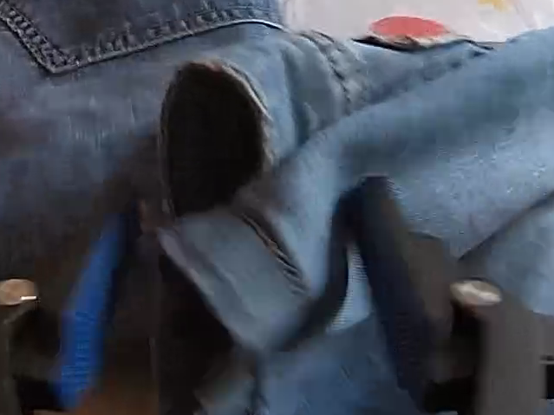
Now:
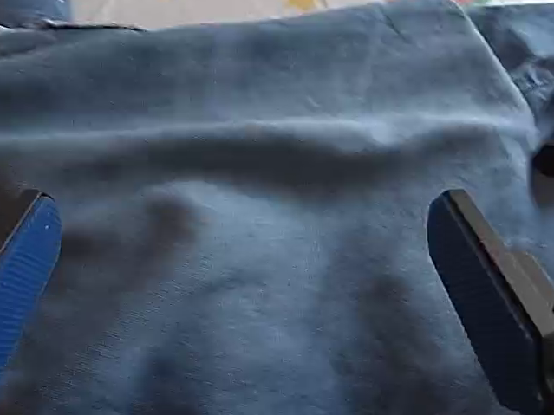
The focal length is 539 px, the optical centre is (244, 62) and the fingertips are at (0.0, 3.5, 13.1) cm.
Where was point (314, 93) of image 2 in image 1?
out of view
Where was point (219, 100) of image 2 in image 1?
[541, 122]
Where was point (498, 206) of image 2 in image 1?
out of view
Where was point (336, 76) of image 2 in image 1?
out of view
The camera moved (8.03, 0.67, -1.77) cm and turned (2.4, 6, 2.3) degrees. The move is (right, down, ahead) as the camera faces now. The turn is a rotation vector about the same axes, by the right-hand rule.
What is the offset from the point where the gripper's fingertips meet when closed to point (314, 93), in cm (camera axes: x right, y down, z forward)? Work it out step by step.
Match in image 1: out of view, so can't triangulate
Depth by eye: about 21.0 cm
Right of the camera = (x - centre x) * depth / focal length = (314 - 244) * 21.0 / 539 = 2.7 cm
Down from the camera = (y - centre y) * depth / focal length = (93 - 62) * 21.0 / 539 = 1.2 cm
From the fingertips = (right, down, depth) - fingertips = (2.7, 1.2, 21.0) - (0.0, 3.5, 13.1) = (2.7, -2.3, 7.9) cm
Between the fingers? no
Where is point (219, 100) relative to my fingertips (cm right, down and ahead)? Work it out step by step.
Match in image 1: (541, 122)
Lens distortion: too large to triangulate
Depth by eye: about 19.0 cm
Right of the camera = (x - centre x) * depth / focal length = (219 - 244) * 19.0 / 539 = -0.9 cm
Down from the camera = (y - centre y) * depth / focal length = (100 - 62) * 19.0 / 539 = 1.3 cm
From the fingertips = (right, down, depth) - fingertips = (-0.9, 1.3, 19.0) - (0.0, 3.5, 13.1) = (-0.9, -2.2, 5.9) cm
Between the fingers? no
